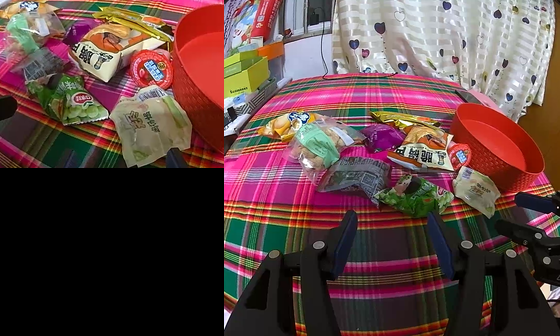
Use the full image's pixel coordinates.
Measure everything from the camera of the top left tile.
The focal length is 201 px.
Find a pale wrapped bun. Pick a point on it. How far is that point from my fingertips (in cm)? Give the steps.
Where the fingertips would meet: pixel (122, 155), depth ≈ 12.9 cm
Pale wrapped bun: pixel (150, 128), depth ≈ 16.5 cm
Ahead = object depth − fingertip depth = 16.5 − 12.9 = 3.6 cm
Right of the fingertips ≈ 2.4 cm
Down from the fingertips ≈ -1.3 cm
Total distance = √(ahead² + right² + down²) = √(3.6² + 2.4² + (-1.3)²) = 4.5 cm
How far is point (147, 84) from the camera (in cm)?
21.2
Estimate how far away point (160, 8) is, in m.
0.335
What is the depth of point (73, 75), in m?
0.244
